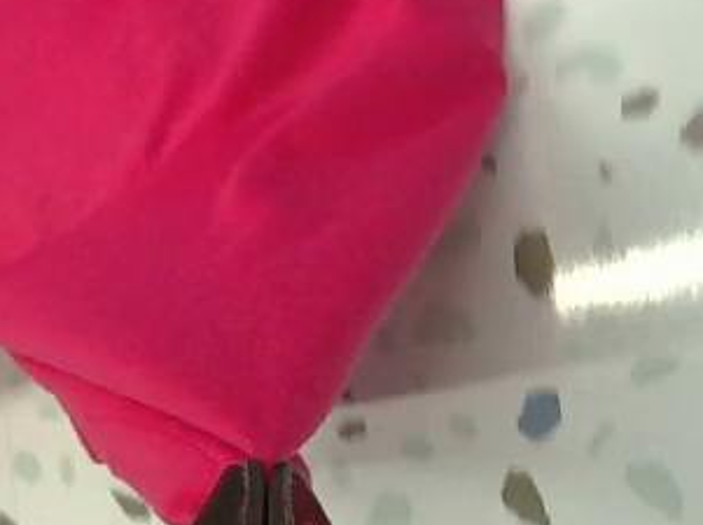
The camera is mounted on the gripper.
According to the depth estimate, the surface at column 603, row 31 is 11 in from the camera.
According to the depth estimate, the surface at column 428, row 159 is 11 in from the camera.
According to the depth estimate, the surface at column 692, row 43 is 11 in from the camera.
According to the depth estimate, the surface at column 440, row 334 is 11 in from the camera.
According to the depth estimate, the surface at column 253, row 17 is 12 in from the camera.
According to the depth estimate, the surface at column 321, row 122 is 11 in from the camera.
